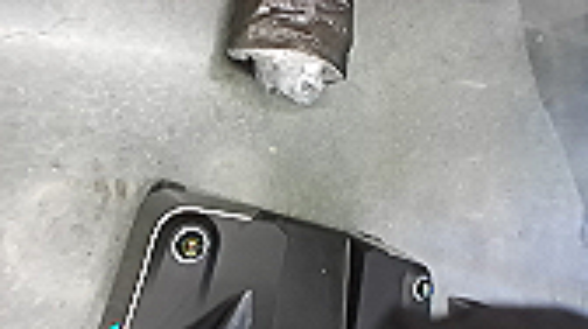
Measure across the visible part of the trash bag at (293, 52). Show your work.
True size ≈ 28.6 cm
Endpoints: (225, 52), (348, 52)
Apparent size = 348 − 225 = 123 px
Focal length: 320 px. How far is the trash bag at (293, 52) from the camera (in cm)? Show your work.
Depth = focal length × true size / apparent size = 320 × 28.6 / 123 = 74.4 cm
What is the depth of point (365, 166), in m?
1.056
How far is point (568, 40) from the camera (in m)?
1.710
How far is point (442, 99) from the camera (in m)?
1.240
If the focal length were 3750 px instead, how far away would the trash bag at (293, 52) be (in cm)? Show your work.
Depth = focal length × true size / apparent size = 3750 × 28.6 / 123 = 872.0 cm
